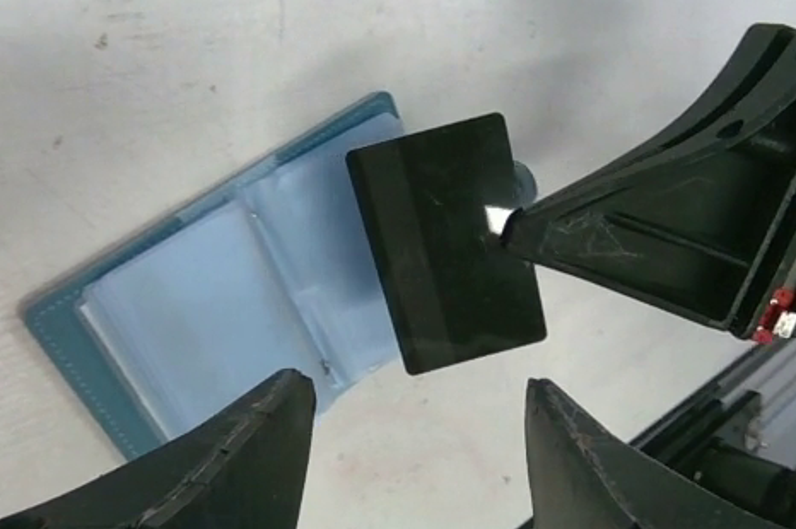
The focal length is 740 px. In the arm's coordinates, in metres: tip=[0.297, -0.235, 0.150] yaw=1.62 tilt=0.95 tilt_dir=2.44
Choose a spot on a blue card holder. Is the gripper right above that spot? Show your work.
Blue card holder: at (234, 296)
Where the gripper would land: (140, 281)
Offset right in the picture ≈ 0.034 m
Offset up in the picture ≈ -0.011 m
Picture right, in the arm's axes = (cos(yaw), sin(yaw)) = (cos(1.62), sin(1.62)) = (-0.049, 0.999)
Picture up, in the arm's axes = (-sin(yaw), cos(yaw)) = (-0.999, -0.049)
Move = offset right · picture right + offset up · picture up = 0.034 · (-0.049, 0.999) + (-0.011) · (-0.999, -0.049) = (0.009, 0.035) m
Goal = tip + move = (0.297, -0.235) + (0.009, 0.035) = (0.306, -0.200) m
Length of the move = √(0.009² + 0.035²) = 0.036 m
Lined up (within 0.02 m)? 0.036 ≥ 0.02, so no
